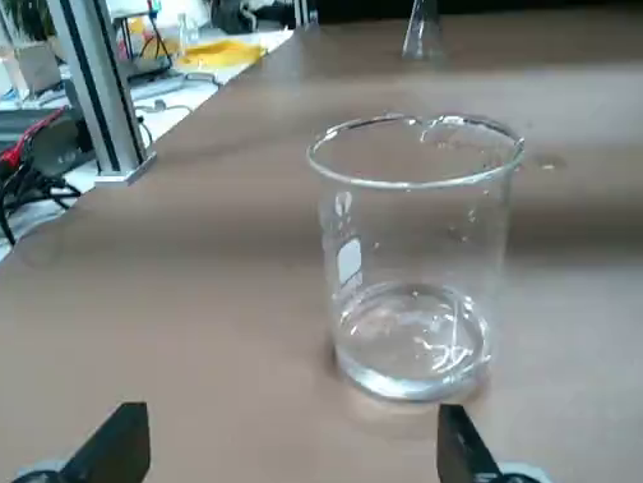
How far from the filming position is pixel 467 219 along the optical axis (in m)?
0.22

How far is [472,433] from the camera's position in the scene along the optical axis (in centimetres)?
11.9

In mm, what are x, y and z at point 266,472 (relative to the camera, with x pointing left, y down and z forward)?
(25, 104, 221)

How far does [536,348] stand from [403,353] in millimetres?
80

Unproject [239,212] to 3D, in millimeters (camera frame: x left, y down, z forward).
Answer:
(75, -26, 454)

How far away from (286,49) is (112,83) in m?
0.81

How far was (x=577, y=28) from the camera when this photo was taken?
3.588 ft

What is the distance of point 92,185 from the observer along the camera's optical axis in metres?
0.55

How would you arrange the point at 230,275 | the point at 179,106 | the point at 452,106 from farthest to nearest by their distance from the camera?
the point at 179,106 > the point at 452,106 > the point at 230,275

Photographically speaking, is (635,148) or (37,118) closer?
(635,148)

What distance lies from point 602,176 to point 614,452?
0.31m

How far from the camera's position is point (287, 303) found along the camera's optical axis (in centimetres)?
32.8

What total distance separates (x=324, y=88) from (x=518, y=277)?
584 millimetres

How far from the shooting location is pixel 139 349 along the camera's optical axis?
30.1 centimetres

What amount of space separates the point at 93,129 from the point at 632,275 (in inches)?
19.95

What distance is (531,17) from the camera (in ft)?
4.31

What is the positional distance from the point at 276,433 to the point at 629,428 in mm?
163

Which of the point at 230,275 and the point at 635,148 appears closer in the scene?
the point at 230,275

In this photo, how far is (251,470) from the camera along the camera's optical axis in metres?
0.22

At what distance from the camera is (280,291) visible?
0.34 meters

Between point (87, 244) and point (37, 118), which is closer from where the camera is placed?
point (87, 244)

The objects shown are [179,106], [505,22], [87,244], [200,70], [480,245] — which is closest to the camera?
[480,245]

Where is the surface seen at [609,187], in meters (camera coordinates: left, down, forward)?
(-0.251, -0.047, 0.430)
